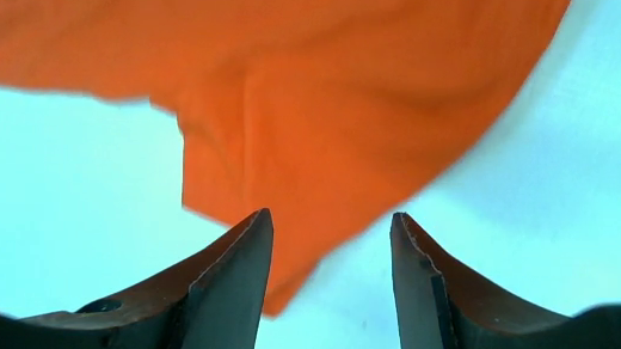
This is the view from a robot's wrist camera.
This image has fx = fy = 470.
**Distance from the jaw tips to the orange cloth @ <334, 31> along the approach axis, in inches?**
The orange cloth @ <334, 31> is 5.9 in ahead.

